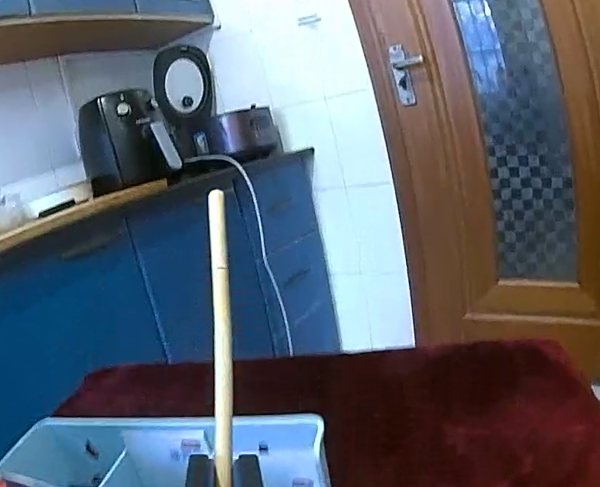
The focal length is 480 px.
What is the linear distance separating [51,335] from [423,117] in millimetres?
1132

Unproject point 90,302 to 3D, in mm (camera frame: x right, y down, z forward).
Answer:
(-403, 106, 854)

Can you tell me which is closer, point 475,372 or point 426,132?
point 475,372

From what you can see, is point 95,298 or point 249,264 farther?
point 249,264

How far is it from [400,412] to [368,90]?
1.214m

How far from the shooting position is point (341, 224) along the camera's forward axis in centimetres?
161.2

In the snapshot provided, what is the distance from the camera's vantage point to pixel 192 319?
110.0 centimetres

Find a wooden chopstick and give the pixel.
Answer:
(220, 315)

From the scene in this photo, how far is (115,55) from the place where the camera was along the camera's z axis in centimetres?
153.9

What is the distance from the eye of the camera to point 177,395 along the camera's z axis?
1.596 feet

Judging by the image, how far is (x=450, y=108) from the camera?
1.299 meters

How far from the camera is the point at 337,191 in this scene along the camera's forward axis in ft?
5.203

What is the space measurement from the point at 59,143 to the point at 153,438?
135.5 centimetres

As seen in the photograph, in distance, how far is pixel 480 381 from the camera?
16.28 inches

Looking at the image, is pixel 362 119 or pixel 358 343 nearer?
pixel 362 119

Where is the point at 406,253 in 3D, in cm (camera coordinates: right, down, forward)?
(33.7, 2.4, 149.1)

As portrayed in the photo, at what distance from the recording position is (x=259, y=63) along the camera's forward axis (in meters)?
1.563

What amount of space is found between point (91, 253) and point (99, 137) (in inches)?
18.40
